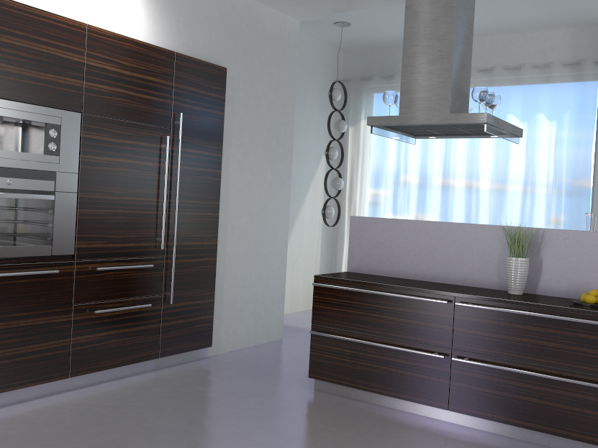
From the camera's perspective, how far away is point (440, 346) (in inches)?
162

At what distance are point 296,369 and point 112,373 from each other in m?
1.46

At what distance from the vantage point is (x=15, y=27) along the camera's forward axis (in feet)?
12.9

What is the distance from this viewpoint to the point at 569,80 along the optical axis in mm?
6925

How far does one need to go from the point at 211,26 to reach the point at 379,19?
2.47 m

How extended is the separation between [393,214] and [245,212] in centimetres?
279

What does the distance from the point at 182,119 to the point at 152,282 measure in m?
1.30

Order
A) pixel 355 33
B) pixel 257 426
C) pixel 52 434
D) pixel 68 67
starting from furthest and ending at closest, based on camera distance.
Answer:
pixel 355 33, pixel 68 67, pixel 257 426, pixel 52 434

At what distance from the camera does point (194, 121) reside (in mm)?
5203

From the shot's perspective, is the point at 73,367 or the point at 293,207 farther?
the point at 293,207

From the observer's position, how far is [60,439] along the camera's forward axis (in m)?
3.57

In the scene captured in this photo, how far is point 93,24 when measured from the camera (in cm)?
445

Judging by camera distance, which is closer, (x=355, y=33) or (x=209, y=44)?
(x=209, y=44)

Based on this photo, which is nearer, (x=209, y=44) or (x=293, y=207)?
(x=209, y=44)

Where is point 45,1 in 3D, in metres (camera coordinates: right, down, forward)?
(-1.62, -1.43, 4.15)

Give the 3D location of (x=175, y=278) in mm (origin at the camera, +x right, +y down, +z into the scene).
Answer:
(-981, 437, 5147)

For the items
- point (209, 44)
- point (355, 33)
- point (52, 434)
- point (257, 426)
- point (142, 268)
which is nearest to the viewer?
point (52, 434)

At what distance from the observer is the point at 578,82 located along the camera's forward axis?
6.83 meters

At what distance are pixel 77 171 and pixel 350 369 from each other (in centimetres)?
232

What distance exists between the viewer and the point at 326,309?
4.64 meters

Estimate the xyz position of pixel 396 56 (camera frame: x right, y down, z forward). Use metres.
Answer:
(1.26, -2.17, 8.20)

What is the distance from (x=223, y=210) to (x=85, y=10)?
6.53 ft

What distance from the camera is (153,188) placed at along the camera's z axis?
4.90 meters
